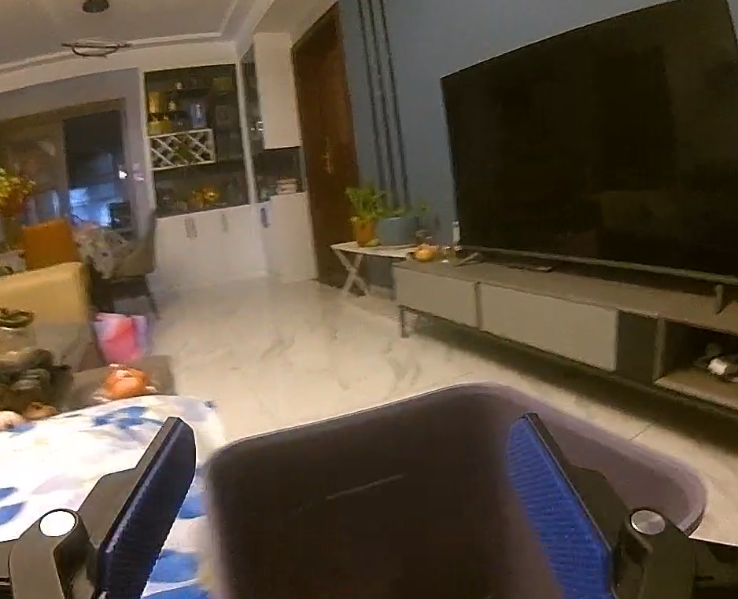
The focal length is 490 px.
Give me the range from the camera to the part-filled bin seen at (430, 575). 36.1cm.
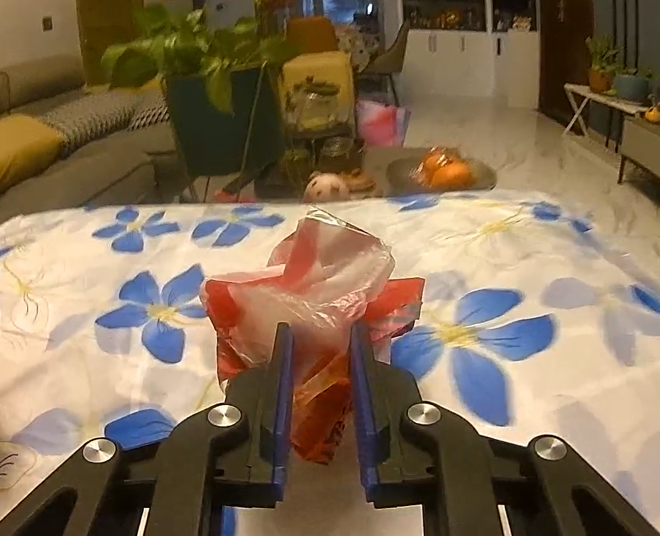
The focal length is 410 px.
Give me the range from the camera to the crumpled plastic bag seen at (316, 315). 13.0cm.
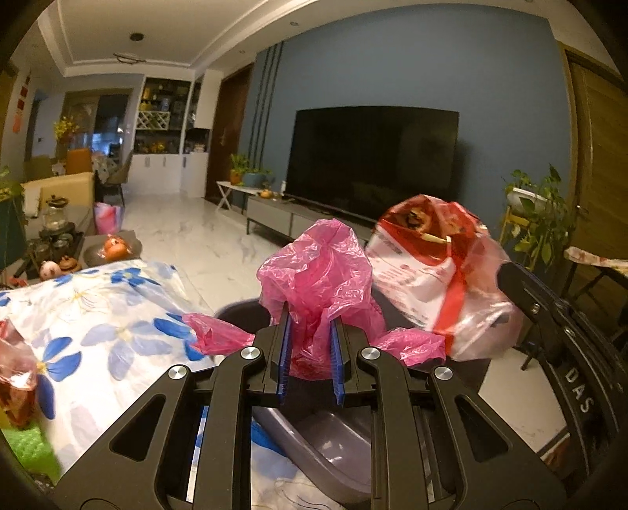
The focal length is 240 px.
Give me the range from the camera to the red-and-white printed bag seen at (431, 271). 15.2cm.
